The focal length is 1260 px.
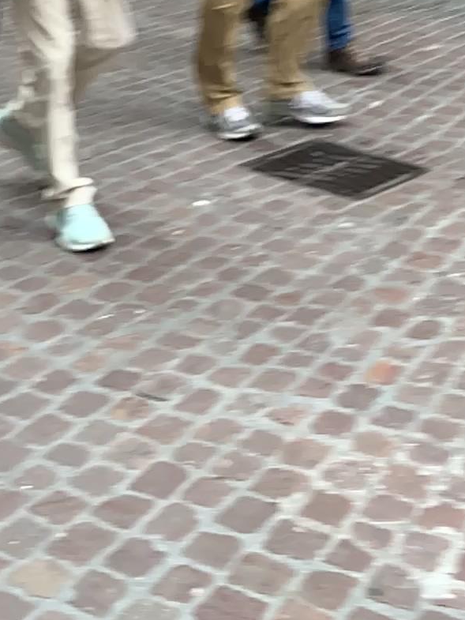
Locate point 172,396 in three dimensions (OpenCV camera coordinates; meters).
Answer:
(-0.13, 0.18, 2.75)

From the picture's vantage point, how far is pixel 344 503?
7.81ft

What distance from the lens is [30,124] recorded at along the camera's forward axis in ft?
11.2

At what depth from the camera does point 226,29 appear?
4.17m

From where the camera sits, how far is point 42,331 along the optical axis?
10.0 ft

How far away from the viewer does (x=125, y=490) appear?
2.45 meters

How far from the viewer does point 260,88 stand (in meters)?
4.67

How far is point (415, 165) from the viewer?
3.96 meters

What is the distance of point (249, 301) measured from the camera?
3148mm

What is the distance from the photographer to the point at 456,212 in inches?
142
